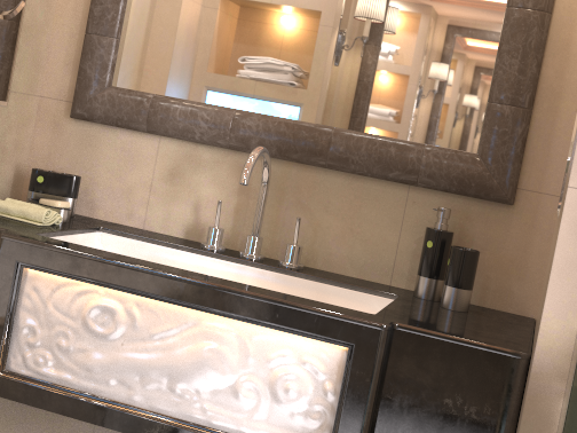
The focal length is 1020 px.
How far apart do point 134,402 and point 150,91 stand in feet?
2.79

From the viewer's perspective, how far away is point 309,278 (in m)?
2.33

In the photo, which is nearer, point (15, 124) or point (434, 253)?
point (434, 253)

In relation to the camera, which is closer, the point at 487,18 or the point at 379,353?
the point at 379,353

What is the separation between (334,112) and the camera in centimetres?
242

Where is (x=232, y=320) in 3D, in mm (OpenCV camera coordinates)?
(-108, 200, 1973)

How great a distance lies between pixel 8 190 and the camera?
2.58 metres

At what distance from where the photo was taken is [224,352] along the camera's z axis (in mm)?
1976

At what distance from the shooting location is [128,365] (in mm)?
2028

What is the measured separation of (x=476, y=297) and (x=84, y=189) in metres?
1.02

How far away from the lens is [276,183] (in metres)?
2.48

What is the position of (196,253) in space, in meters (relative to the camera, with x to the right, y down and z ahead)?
(-0.22, 0.09, 2.40)

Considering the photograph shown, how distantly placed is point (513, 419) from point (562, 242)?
428mm

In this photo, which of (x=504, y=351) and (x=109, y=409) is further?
(x=109, y=409)

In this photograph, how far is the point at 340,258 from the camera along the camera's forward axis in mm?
2446

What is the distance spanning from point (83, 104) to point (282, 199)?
57 cm

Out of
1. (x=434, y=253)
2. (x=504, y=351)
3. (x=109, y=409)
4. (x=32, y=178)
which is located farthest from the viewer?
(x=32, y=178)

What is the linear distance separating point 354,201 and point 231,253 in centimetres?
32

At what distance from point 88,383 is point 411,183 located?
0.86m

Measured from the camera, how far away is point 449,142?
2.35 meters

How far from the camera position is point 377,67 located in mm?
2389

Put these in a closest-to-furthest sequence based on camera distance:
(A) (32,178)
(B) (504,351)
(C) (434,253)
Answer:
(B) (504,351)
(C) (434,253)
(A) (32,178)

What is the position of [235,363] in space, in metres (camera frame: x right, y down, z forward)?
(-0.10, 0.28, 1.98)
